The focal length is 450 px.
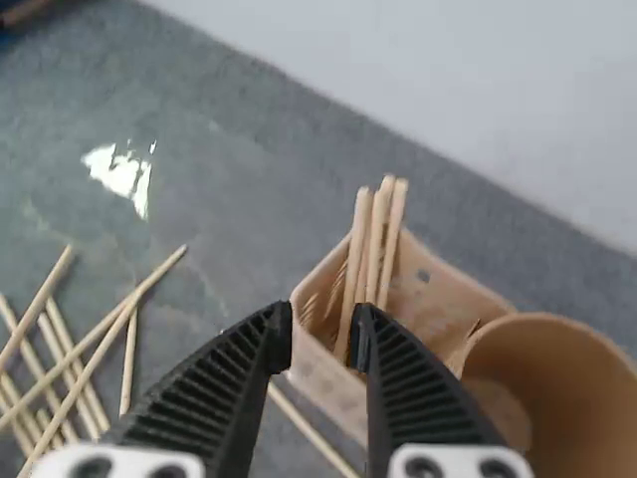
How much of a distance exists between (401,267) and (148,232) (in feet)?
0.756

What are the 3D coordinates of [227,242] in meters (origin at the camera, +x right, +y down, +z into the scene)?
(-0.072, 0.008, 0.378)

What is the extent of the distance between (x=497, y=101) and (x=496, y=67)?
0.098 ft

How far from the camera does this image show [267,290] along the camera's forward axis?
36.3 cm

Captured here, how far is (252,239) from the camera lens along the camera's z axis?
0.380m

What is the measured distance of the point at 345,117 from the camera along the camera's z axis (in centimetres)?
44.3

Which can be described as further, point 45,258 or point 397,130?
point 397,130

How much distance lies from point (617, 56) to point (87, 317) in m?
0.408

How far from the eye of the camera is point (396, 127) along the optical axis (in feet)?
1.435

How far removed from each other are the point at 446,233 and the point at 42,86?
403 millimetres

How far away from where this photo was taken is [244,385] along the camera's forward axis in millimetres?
95

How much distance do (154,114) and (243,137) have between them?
88 mm

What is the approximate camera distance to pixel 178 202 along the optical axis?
1.282 feet

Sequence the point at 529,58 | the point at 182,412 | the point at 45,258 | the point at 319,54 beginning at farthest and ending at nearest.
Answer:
the point at 319,54, the point at 45,258, the point at 529,58, the point at 182,412

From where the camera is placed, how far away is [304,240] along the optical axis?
15.09 inches

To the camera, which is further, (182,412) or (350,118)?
(350,118)

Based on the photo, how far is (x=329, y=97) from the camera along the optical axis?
0.454 metres

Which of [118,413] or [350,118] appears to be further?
[350,118]

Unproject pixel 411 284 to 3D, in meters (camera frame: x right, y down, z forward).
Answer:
(0.053, 0.028, 0.244)

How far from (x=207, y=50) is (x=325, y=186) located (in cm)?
19.9

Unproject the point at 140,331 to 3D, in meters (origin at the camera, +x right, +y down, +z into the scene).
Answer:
(-0.130, 0.074, 0.343)

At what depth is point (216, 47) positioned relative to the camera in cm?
47.1

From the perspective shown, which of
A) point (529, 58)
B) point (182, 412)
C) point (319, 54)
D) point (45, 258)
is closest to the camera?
point (182, 412)
